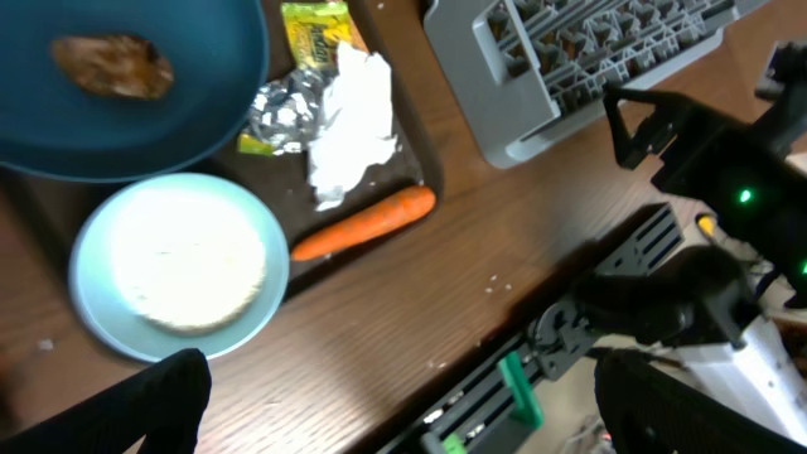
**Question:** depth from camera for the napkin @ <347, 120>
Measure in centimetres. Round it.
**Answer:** 33

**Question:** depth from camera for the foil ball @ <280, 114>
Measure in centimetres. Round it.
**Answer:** 33

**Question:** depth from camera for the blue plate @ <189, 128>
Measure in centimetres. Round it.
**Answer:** 30

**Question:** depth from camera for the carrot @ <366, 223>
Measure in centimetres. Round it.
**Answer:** 34

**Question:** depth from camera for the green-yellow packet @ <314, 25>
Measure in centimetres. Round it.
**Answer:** 35

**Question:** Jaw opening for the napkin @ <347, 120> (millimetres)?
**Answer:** 65

